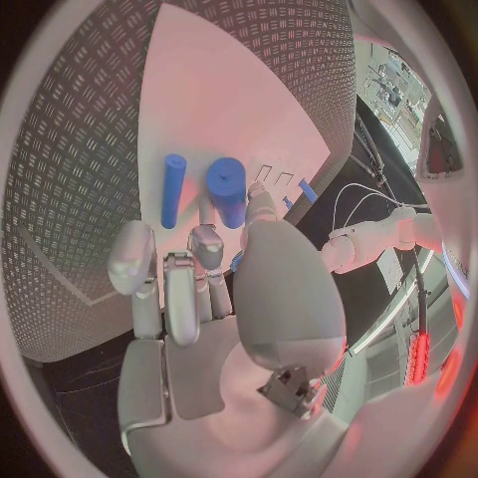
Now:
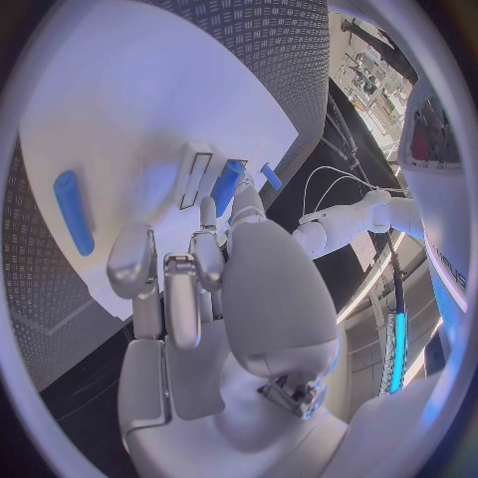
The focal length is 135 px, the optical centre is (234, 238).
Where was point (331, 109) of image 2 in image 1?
[358, 125]
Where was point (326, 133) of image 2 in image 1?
[354, 150]
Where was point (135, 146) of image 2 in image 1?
[221, 149]
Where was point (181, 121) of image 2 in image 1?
[253, 137]
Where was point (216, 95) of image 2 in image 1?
[276, 120]
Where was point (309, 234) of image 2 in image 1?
[338, 248]
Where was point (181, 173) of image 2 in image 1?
[245, 177]
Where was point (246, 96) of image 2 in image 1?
[294, 122]
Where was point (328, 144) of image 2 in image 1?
[356, 161]
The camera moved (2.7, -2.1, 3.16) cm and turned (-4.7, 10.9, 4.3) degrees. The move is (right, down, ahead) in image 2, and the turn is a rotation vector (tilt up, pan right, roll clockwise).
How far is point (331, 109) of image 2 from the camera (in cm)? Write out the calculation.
Match in image 1: (358, 125)
Lens distortion: too large to triangulate
Estimated depth ≈ 43.8 cm
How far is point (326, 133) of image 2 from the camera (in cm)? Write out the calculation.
Match in image 1: (354, 150)
Lens distortion: too large to triangulate
Estimated depth ≈ 53.7 cm
